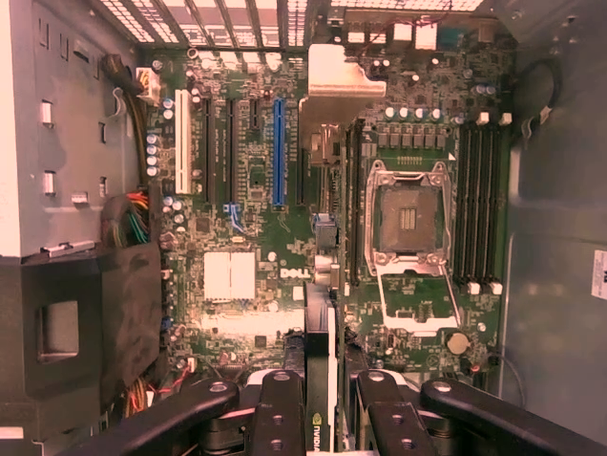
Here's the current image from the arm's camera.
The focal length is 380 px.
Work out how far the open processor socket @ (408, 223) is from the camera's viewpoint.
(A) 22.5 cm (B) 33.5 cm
(B)
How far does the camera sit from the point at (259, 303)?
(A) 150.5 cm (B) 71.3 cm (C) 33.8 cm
(C)
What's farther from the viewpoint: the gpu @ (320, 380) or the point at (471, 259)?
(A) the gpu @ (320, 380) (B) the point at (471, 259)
(B)
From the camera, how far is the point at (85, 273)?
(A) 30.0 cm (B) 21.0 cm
(B)
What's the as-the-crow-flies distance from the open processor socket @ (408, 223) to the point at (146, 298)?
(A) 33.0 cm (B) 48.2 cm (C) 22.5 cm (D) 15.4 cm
(C)
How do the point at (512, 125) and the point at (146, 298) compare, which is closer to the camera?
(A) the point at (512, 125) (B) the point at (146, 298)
(B)
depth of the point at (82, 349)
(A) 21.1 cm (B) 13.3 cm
(A)
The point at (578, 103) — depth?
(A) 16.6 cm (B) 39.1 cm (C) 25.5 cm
(C)
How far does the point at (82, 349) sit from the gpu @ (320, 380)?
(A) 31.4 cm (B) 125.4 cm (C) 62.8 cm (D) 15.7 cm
(D)
